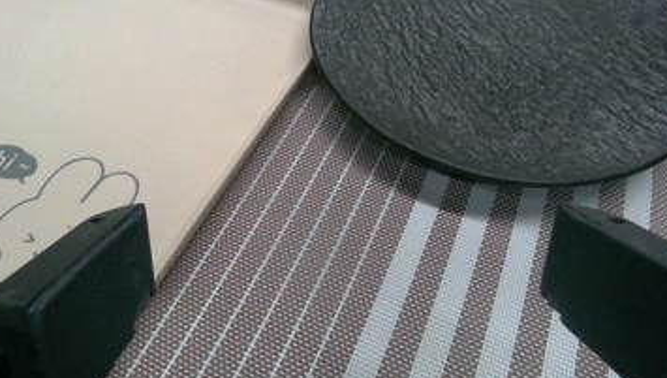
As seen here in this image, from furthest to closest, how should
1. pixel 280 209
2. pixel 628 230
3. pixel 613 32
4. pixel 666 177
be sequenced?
pixel 613 32, pixel 666 177, pixel 280 209, pixel 628 230

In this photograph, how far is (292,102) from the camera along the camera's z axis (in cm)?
23.0

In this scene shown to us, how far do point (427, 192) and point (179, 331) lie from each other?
5.07 inches

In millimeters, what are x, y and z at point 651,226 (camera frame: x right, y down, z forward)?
(148, 18, 200)

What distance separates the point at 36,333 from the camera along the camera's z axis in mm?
54

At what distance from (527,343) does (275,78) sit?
18.3 cm

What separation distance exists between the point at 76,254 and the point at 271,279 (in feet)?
0.376

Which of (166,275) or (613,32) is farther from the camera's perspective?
(613,32)

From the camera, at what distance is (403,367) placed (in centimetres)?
16.0

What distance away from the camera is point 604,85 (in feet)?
0.754

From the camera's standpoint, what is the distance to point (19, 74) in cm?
23.1

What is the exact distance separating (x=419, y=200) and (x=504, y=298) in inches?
2.21

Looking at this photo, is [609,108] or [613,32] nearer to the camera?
[609,108]

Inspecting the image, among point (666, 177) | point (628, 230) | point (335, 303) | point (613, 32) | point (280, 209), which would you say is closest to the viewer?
point (628, 230)

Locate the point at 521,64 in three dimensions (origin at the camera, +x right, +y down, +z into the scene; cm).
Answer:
(10.6, -7.0, 23.9)

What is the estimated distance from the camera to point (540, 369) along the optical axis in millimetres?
162

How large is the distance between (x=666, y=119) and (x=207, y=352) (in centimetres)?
24.3

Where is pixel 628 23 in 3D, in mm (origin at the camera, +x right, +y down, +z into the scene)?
(175, -99, 256)

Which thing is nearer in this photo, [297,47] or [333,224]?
[333,224]

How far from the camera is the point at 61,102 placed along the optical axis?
8.70 inches

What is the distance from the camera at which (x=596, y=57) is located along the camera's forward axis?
0.242 m

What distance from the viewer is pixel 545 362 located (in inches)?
6.46

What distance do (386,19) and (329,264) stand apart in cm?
15.7
